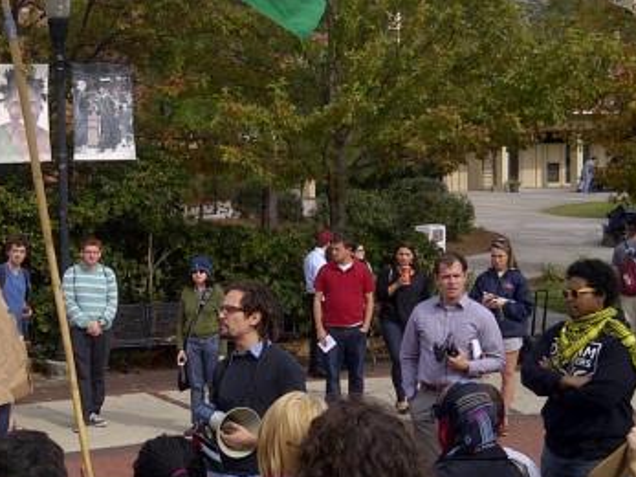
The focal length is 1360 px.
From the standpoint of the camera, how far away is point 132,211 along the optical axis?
17.1 metres

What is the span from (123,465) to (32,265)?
18.9 ft

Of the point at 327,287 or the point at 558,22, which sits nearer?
the point at 327,287

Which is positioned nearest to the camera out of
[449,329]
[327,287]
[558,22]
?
[449,329]

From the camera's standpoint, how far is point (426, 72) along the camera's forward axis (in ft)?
54.2

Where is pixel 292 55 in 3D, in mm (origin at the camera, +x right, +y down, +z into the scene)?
(-326, -2238, 16965)

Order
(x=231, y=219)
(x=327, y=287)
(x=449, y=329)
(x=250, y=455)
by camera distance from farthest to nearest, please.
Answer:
(x=231, y=219), (x=327, y=287), (x=449, y=329), (x=250, y=455)

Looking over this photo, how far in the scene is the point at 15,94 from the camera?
49.4 feet

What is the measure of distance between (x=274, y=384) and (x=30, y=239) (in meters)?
10.4

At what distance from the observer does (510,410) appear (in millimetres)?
13546

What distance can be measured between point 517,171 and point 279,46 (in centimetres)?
5226

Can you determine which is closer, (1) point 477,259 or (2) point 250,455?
(2) point 250,455

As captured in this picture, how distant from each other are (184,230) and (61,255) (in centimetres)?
336

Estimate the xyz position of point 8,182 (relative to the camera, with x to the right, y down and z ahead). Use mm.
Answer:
(-3877, -708, 16874)

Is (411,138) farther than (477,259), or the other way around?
(477,259)

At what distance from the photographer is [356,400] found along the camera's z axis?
354 centimetres

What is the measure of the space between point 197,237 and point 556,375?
11.0m

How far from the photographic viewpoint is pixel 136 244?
17.7 metres

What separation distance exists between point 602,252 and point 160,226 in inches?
709

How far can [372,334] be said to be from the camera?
1815 cm

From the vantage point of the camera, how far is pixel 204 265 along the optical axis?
12619 millimetres

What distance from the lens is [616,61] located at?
18.1 m

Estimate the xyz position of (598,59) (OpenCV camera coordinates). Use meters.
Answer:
(3.44, -2.20, 17.45)
